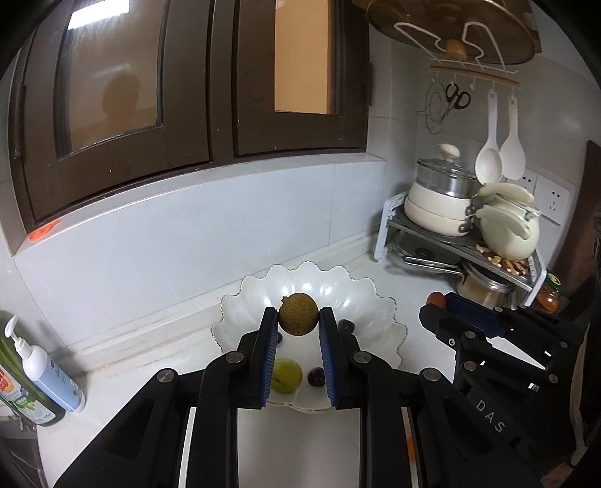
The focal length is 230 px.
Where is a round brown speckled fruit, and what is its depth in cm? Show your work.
Location: (298, 313)
Edge pixels: (295, 292), (301, 335)
Span in the image = sqrt((301 - 295)^2 + (335 - 292)^2) = 43 px
Actual span ≈ 2.3 cm
Depth = focal length * actual span / span in the image = 230 * 2.3 / 43 = 12.3 cm
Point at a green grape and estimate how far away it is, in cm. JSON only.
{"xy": [287, 375], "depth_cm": 26.6}
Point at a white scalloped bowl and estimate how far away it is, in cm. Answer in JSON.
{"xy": [244, 296], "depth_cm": 38.2}
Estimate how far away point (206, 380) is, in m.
0.063
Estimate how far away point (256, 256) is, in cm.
41.1
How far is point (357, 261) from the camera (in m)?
0.574
